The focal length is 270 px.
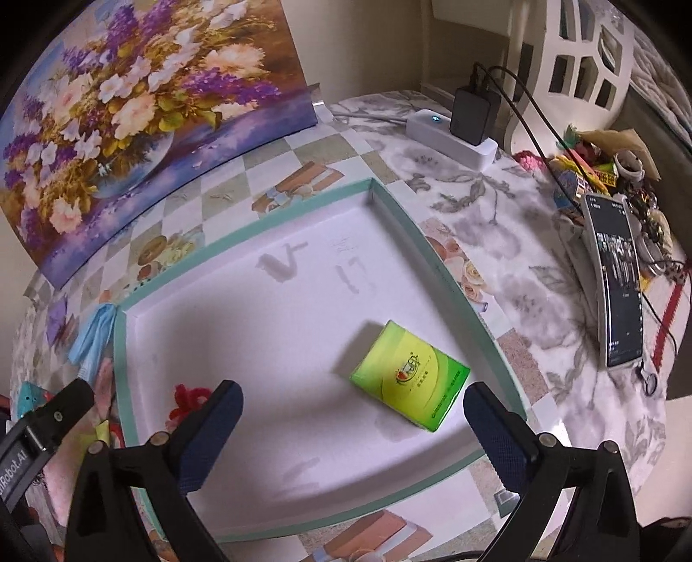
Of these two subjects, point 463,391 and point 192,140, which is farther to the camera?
point 192,140

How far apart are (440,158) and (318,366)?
0.268m

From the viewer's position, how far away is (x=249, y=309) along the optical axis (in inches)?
8.27

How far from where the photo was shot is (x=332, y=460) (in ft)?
0.519

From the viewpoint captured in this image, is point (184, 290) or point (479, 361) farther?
point (184, 290)

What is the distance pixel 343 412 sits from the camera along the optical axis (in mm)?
171

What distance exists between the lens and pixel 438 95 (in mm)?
355

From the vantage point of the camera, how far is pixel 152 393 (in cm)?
18.6

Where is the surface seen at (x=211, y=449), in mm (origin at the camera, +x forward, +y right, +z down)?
(73, -48, 50)

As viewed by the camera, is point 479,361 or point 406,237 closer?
point 479,361

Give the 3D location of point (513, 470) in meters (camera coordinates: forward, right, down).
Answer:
(0.060, 0.051, 0.052)

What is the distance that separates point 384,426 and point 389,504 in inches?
2.17

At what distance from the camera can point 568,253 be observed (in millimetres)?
202

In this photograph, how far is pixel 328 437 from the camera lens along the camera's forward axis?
165 millimetres

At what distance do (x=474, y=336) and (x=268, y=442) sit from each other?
0.163m

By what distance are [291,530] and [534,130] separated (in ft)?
1.628

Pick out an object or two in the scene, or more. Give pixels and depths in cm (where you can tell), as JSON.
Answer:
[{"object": "phone", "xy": [619, 277]}, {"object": "green tissue pack", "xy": [411, 376], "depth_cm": 15.4}]

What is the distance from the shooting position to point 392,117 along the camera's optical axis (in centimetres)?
31.5
